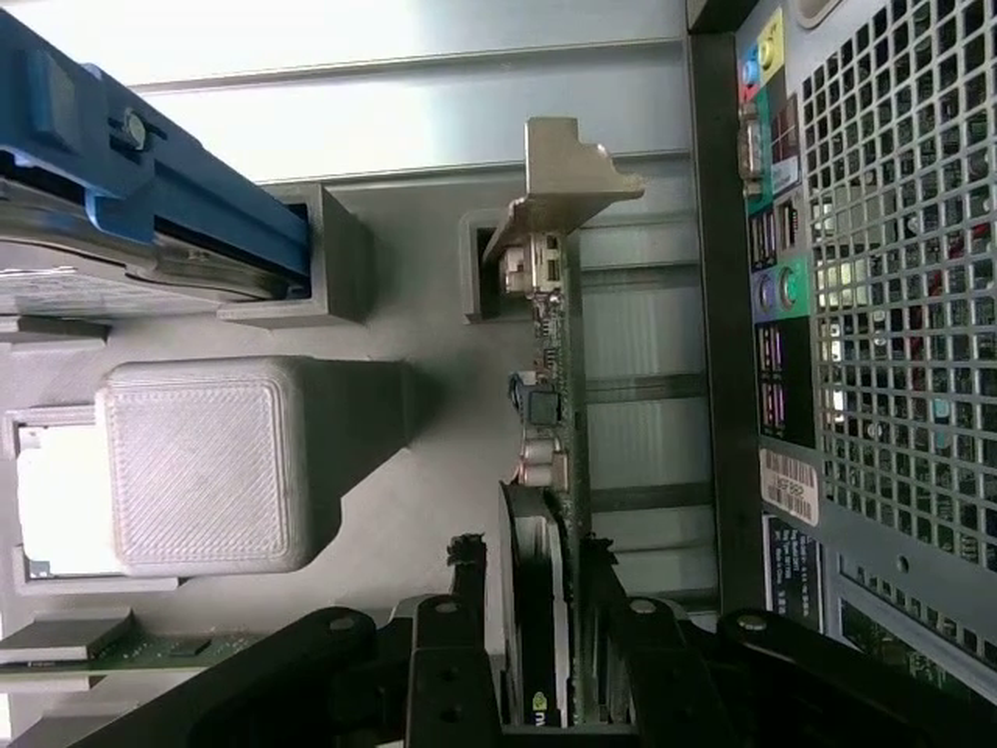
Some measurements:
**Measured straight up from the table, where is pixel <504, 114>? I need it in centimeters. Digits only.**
0.0

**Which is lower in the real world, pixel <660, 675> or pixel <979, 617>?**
pixel <979, 617>

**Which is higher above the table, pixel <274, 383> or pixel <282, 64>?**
pixel <274, 383>

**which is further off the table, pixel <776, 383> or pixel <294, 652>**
pixel <294, 652>

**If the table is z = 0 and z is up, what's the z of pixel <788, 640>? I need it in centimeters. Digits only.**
12.0

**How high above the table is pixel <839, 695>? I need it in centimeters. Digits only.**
13.3

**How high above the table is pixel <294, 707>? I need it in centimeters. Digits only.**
13.1

